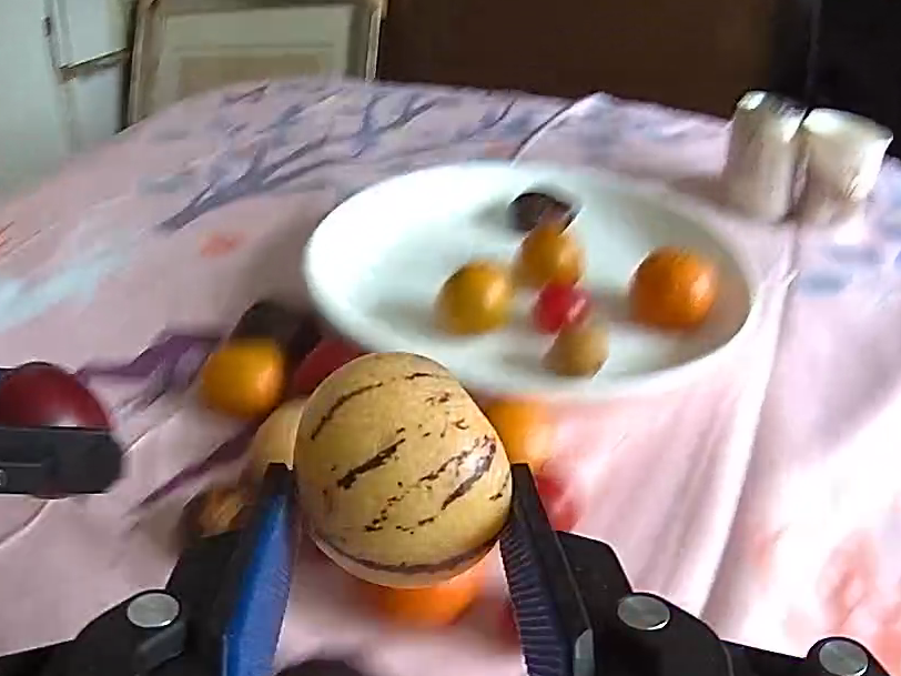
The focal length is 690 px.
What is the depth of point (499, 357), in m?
0.344
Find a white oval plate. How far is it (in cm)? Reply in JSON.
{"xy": [386, 248], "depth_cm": 43.5}
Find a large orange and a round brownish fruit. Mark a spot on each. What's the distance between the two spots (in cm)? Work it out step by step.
Large orange: pixel (676, 282), depth ≈ 34.0 cm
Round brownish fruit: pixel (405, 477), depth ≈ 9.8 cm
Difference across the image ≈ 15.0 cm
Depth difference = 34.0 - 9.8 = 24.2 cm
Total distance = √(difference across the image² + depth difference²) = √(15.0² + 24.2²) = 28.5 cm
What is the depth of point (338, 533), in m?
0.100
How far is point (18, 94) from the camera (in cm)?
134.7
